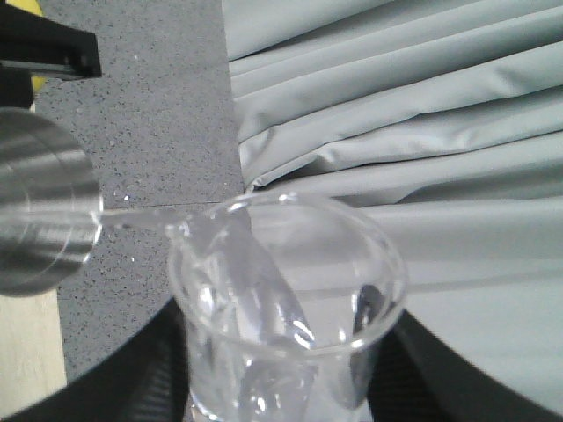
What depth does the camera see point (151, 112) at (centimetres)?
45.2 centimetres

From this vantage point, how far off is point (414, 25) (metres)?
0.510 metres

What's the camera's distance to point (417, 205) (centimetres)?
52.6 centimetres

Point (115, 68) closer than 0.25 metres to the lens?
no

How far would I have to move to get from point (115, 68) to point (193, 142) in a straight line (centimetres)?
12.9 centimetres

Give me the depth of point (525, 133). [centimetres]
47.6 centimetres

